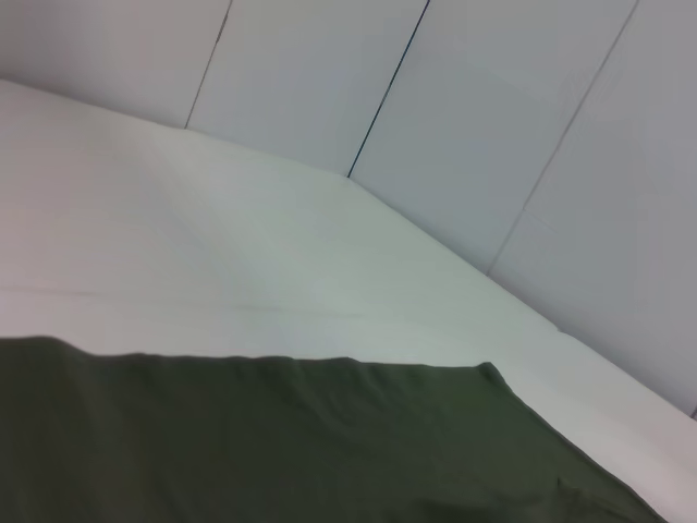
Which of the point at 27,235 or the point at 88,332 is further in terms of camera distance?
the point at 27,235

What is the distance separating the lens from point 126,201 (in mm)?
717

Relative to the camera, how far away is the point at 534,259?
113.9 centimetres

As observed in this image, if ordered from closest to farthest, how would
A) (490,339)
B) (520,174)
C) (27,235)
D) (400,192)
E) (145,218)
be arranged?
(27,235)
(145,218)
(490,339)
(520,174)
(400,192)

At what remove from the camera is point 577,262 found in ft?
3.559

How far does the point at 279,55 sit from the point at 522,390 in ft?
2.488

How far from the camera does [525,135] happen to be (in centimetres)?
116.8

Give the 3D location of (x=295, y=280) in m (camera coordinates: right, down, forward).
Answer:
(-0.050, 0.015, 0.722)

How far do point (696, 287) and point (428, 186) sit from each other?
513 millimetres

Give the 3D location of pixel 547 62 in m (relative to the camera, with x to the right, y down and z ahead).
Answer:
(0.354, -0.351, 1.150)

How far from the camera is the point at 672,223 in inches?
38.96

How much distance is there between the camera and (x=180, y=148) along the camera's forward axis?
1.021 m

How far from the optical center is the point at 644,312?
1007 mm

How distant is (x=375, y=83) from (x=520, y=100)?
31.0cm

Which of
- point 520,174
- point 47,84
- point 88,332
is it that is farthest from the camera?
point 520,174

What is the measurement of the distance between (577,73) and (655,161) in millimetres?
206

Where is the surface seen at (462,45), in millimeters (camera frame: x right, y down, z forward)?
(229, -420, 1268)

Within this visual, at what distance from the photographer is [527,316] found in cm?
102.9

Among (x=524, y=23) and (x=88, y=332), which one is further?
(x=524, y=23)

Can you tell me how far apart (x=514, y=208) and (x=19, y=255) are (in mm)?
866

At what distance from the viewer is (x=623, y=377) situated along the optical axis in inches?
37.45

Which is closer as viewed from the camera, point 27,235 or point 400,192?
point 27,235

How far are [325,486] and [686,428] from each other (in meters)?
0.648
